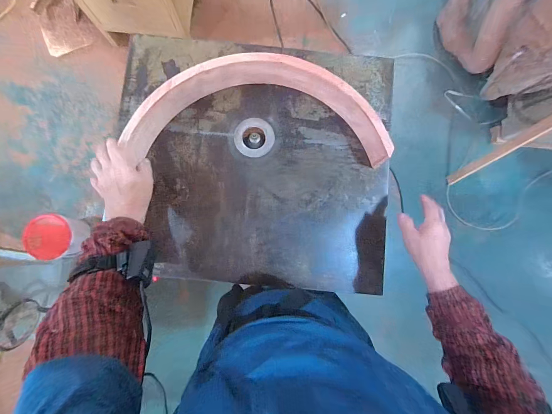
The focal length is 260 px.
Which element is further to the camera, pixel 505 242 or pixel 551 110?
pixel 505 242

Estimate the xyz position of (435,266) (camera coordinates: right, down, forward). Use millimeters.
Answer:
(270, 101, 447)

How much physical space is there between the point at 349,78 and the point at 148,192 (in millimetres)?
527

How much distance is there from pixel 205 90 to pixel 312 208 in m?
0.363

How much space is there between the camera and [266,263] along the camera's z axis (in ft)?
1.953

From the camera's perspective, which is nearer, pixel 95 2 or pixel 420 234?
pixel 420 234

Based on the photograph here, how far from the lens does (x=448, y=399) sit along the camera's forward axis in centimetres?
37.8

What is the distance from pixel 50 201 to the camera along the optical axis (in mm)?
1405

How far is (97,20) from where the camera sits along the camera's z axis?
1265 millimetres

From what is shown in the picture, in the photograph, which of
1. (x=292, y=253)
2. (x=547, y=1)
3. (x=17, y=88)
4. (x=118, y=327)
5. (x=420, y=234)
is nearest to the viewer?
(x=118, y=327)

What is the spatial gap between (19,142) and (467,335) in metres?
2.023

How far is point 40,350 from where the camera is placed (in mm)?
289

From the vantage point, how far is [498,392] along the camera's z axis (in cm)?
35.1

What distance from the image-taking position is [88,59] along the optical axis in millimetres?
1451

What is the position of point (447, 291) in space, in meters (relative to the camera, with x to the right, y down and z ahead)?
(0.274, 0.136, 0.423)

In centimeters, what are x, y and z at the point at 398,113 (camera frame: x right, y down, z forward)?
(69.1, -53.2, 150.0)

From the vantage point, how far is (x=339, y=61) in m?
0.641

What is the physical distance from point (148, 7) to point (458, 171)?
1.785 meters

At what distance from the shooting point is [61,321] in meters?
0.320

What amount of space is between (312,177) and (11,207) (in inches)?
64.02

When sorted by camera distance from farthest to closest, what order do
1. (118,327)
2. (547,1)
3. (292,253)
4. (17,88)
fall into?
(17,88) > (547,1) > (292,253) > (118,327)

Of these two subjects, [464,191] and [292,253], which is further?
[464,191]

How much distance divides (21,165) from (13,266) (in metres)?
0.660
